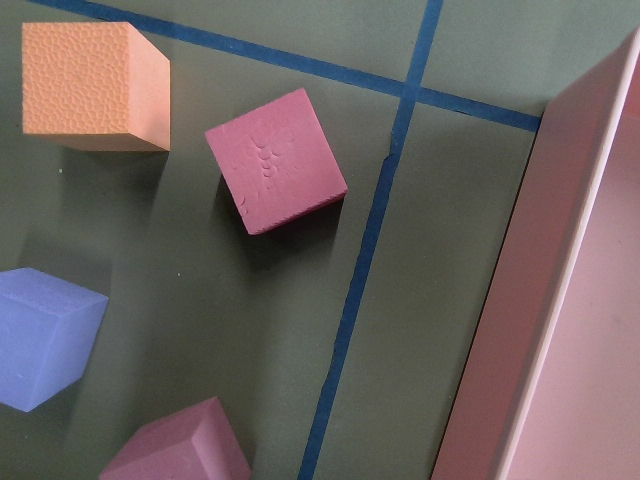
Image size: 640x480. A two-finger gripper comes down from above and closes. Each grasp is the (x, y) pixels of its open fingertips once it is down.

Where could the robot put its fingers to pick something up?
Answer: [[95, 19], [110, 166]]

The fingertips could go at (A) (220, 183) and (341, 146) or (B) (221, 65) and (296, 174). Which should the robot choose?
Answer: A

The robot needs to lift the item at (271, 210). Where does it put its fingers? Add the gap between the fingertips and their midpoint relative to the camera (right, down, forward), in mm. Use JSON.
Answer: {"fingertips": [[221, 195], [344, 140]], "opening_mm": 82, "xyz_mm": [-23, -43, 282]}

